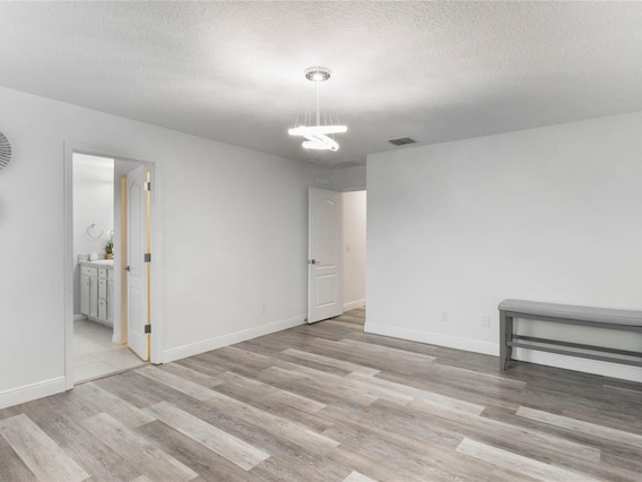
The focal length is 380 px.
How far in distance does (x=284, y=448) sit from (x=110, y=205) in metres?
5.98

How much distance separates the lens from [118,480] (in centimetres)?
218

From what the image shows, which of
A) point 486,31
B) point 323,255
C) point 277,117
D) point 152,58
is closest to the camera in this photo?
point 486,31

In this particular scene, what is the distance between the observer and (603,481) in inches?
81.8

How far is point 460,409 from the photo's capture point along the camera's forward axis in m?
2.99

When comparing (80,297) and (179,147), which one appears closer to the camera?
(179,147)

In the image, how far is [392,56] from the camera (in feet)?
8.17

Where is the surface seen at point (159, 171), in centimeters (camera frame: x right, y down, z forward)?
(-173, -75, 416)

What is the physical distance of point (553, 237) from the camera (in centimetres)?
395

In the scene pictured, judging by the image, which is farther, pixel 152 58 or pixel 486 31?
pixel 152 58

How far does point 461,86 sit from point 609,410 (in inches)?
110

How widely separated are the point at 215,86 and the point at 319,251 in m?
3.45

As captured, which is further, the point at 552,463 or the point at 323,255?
the point at 323,255

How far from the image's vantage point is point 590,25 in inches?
81.8

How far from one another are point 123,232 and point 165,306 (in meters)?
1.30

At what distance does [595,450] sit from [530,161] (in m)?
2.85

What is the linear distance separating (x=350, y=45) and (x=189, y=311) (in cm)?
336

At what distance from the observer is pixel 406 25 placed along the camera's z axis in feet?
6.99

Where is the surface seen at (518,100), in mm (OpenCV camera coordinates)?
(1707, -1217, 3245)

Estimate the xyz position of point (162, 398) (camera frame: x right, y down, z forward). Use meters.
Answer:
(-1.34, 1.33, 3.27)

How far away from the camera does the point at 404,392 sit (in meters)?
3.35

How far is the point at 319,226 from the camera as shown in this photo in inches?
239

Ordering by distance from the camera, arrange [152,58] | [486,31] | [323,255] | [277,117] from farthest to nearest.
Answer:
[323,255] → [277,117] → [152,58] → [486,31]
